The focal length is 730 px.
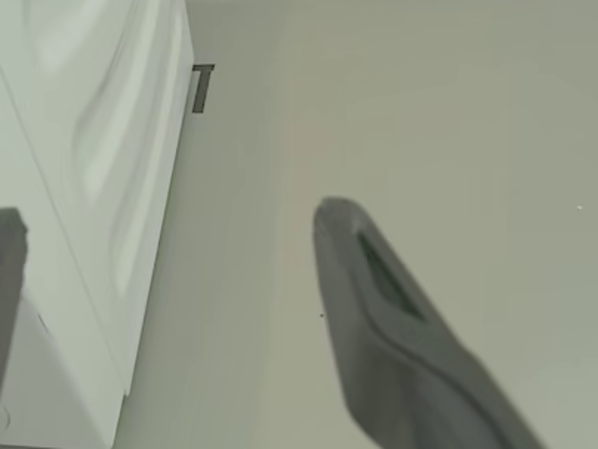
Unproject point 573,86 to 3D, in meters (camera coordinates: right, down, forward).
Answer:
(0.249, -0.129, 0.713)

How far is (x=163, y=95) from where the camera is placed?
59.0cm

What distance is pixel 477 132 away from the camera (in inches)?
26.71

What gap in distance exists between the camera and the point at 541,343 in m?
0.543

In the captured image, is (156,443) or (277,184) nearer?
(156,443)

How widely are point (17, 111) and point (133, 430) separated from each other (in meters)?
0.273

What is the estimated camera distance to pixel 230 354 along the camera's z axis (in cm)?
54.2

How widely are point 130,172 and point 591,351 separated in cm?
33.0

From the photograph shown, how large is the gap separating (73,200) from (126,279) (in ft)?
0.381

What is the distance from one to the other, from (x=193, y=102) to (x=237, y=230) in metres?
0.164

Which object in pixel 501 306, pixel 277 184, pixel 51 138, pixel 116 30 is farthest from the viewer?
pixel 277 184

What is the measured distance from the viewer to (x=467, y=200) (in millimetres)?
628

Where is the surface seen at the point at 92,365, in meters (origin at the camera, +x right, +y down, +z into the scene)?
(-0.118, 0.081, 0.420)

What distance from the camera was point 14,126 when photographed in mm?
306

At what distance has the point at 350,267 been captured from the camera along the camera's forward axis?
0.327 ft

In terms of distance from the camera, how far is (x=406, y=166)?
65.5cm

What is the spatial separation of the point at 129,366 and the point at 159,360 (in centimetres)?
4.5

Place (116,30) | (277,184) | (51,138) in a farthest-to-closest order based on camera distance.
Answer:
(277,184) > (116,30) > (51,138)

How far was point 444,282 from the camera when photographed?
576 millimetres

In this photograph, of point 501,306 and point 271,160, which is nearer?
point 501,306

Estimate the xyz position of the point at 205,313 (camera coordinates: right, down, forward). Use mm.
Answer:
(-72, 67, 564)

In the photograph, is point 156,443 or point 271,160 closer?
point 156,443

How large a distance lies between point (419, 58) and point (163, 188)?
0.313 metres
